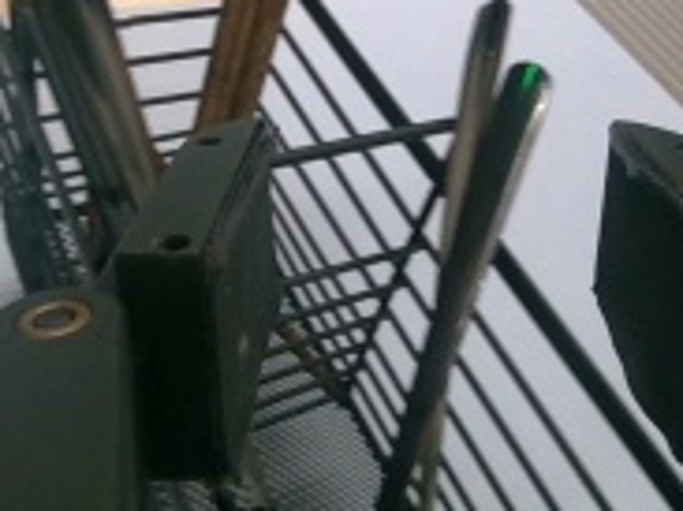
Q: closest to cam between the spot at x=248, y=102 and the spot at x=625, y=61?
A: Comparing the spot at x=248, y=102 and the spot at x=625, y=61, the smaller distance from the camera belongs to the spot at x=248, y=102.
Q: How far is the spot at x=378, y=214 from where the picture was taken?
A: The spot at x=378, y=214 has a depth from the camera of 349 millimeters.
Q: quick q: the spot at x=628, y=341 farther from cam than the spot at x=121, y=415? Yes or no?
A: Yes.
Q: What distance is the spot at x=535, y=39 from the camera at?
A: In camera coordinates, the spot at x=535, y=39 has a depth of 465 millimeters.
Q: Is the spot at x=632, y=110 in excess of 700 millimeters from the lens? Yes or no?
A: No.
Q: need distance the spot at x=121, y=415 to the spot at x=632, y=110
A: From the spot at x=121, y=415 to the spot at x=632, y=110 it is 426 millimeters.
